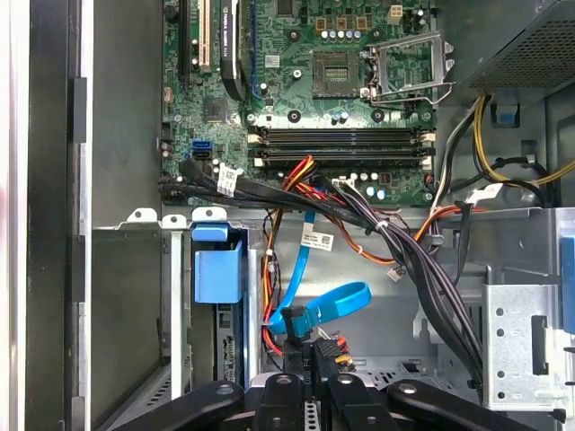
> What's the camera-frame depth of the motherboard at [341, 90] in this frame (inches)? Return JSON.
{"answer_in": 12.6}
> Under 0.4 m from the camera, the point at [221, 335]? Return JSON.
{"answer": true}
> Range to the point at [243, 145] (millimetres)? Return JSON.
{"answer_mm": 322}
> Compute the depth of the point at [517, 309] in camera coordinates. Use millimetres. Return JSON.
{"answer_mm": 171}
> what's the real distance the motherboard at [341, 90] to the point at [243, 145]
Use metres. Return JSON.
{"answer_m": 0.101}
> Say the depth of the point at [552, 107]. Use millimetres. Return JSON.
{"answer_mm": 319}
